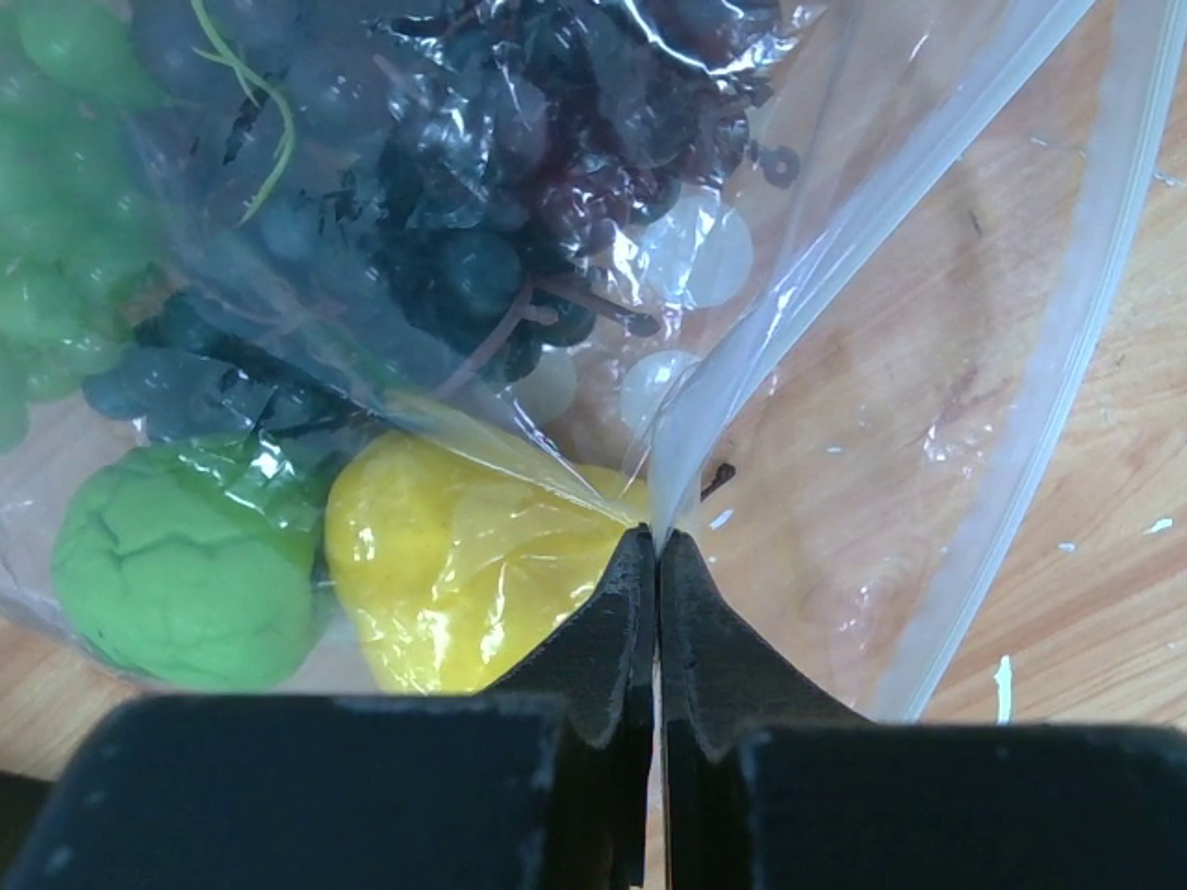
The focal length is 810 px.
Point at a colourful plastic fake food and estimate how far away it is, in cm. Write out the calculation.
Pixel: (191, 523)
Edge pixels: (52, 563), (312, 563)
Apparent size = 312 - 52 = 260 px
True size: about 5.9 cm
Depth = focal length * true size / apparent size = 810 * 5.9 / 260 = 18.4 cm
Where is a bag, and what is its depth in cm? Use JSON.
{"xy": [414, 288], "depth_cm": 17.4}
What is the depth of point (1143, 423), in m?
0.218
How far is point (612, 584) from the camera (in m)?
0.112
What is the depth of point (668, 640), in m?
0.094
